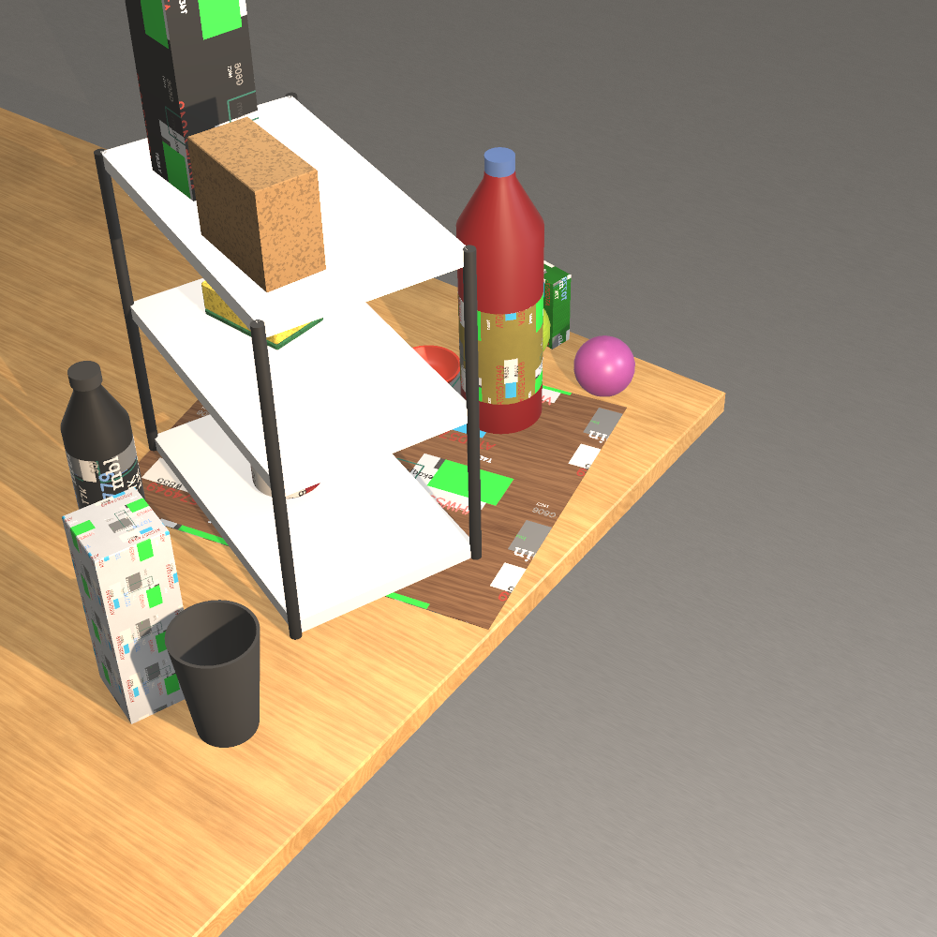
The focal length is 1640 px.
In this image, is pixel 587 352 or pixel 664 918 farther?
pixel 664 918

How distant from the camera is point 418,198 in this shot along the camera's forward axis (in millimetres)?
3499

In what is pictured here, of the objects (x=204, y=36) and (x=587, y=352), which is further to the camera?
(x=587, y=352)

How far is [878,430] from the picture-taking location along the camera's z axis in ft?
9.428

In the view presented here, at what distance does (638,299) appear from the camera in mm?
3195

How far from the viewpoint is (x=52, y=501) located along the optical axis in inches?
66.11

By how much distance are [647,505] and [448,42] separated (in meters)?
1.769

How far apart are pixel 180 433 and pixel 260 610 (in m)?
0.270

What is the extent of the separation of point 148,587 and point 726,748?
1194mm

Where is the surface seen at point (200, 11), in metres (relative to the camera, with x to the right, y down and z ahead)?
(-0.221, -0.375, 1.347)

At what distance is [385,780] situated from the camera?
7.557 ft

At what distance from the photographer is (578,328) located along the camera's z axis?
312.4 cm

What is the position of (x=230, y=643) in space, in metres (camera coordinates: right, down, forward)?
(-0.208, 0.152, 1.427)

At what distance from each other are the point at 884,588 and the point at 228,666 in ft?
4.895

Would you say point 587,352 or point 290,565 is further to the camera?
point 587,352

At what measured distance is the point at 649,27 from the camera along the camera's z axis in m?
4.103

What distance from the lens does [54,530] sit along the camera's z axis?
164.5cm

